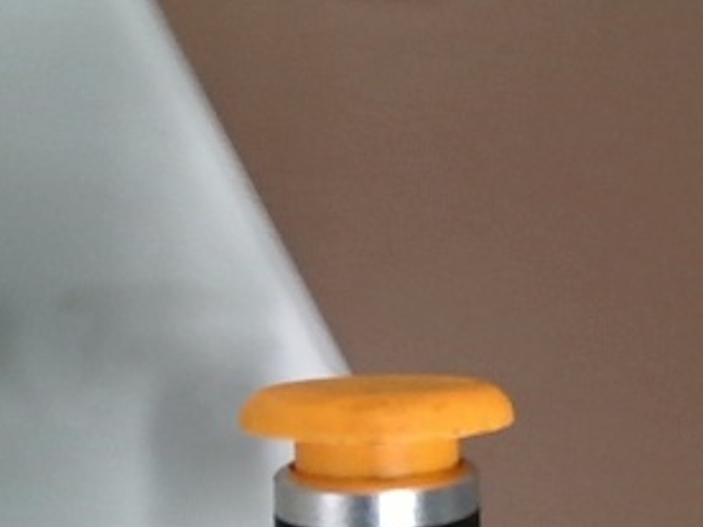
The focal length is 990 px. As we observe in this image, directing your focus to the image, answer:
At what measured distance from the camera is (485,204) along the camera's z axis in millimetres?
488

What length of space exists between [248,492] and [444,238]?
242mm

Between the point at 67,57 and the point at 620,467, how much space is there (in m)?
0.332

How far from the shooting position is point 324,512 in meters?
0.127

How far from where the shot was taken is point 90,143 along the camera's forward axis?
0.890 feet

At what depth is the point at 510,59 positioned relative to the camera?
498mm

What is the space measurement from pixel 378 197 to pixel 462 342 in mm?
81

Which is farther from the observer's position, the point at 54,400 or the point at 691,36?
the point at 691,36

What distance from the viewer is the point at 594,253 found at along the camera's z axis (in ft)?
1.610

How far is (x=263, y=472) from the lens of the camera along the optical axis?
10.40 inches

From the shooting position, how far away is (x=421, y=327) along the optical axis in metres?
0.477

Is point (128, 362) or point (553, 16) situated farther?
point (553, 16)

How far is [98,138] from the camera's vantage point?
0.892 ft

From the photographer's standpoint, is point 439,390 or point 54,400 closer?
point 439,390

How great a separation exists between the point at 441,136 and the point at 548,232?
0.071m

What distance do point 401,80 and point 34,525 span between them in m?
0.299

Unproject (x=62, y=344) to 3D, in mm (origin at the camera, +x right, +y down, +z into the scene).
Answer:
(-75, 22, 266)

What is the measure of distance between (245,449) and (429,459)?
14.2 centimetres

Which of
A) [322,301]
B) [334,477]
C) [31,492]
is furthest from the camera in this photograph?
[322,301]

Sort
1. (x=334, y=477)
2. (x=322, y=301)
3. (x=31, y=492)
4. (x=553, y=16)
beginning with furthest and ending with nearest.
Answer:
(x=553, y=16) > (x=322, y=301) > (x=31, y=492) > (x=334, y=477)

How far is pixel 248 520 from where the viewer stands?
26.3 cm

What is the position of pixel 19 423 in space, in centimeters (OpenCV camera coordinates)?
(-8.5, 4.2, 26.2)

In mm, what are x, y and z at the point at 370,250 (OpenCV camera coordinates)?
(10, -6, 479)
